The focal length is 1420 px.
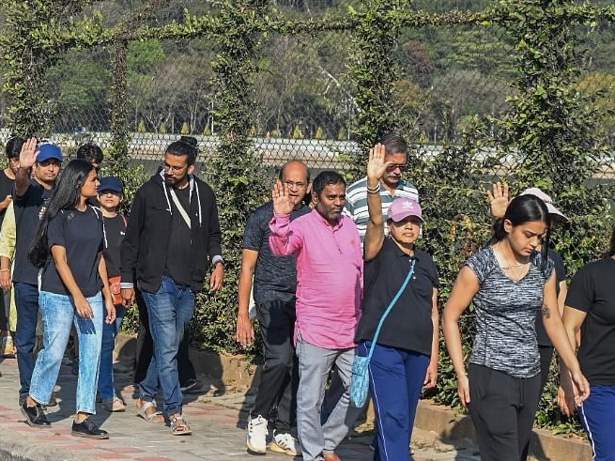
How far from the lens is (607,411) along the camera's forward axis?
719 centimetres

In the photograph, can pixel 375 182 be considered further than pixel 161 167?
No

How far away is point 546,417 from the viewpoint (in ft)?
32.3

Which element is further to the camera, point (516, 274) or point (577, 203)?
point (577, 203)

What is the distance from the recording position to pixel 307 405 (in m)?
8.83

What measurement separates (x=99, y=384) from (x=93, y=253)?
1497mm

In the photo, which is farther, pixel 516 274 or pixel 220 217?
pixel 220 217

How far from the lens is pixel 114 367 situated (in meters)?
13.3

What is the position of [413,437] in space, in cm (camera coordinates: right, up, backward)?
(76, -149, -1031)

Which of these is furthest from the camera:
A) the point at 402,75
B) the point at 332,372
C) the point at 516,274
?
the point at 402,75

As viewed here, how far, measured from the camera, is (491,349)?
7039 mm

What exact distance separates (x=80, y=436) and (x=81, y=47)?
5949 mm

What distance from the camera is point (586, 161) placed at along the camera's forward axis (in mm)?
9966

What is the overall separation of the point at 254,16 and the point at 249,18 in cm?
5

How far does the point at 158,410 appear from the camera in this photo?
1097cm

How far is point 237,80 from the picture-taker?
495 inches

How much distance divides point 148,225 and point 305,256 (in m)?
1.96

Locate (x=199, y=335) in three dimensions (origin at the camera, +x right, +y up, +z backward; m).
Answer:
(-0.98, -0.96, -12.90)

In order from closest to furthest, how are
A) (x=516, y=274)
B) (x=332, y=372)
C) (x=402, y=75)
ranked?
(x=516, y=274)
(x=332, y=372)
(x=402, y=75)

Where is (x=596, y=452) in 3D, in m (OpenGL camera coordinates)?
(1.44, -1.11, -7.22)

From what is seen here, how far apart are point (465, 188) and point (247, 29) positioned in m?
2.86

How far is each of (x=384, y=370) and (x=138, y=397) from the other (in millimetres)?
3394

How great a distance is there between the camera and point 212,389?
1230 cm
